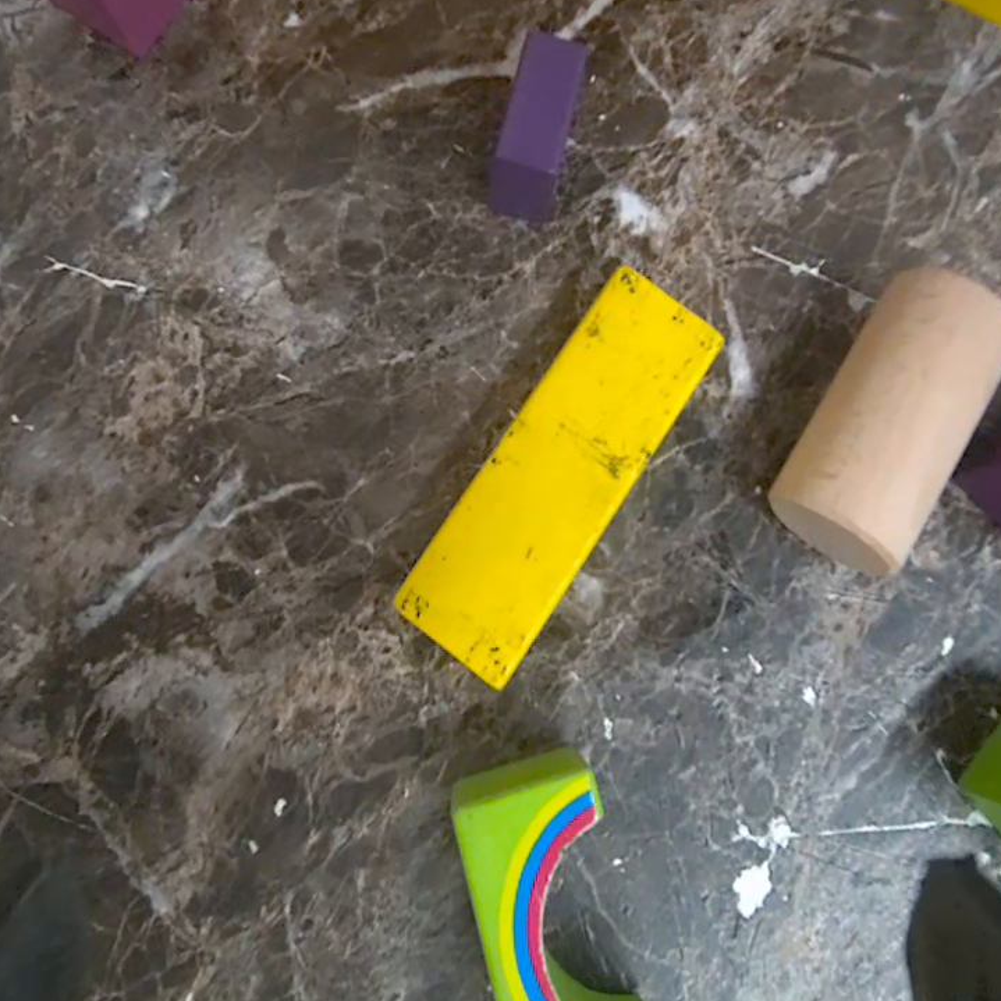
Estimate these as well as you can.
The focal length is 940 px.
### Which of the flat yellow wooden bar or the beige wooden cylinder at (893, 418) could be slid right, as the camera sees it, without getting any closer to the other?
the beige wooden cylinder

### With pixel x growing to the right, is the x of the flat yellow wooden bar minus the x of the beige wooden cylinder at (893, 418) negative or positive?
negative

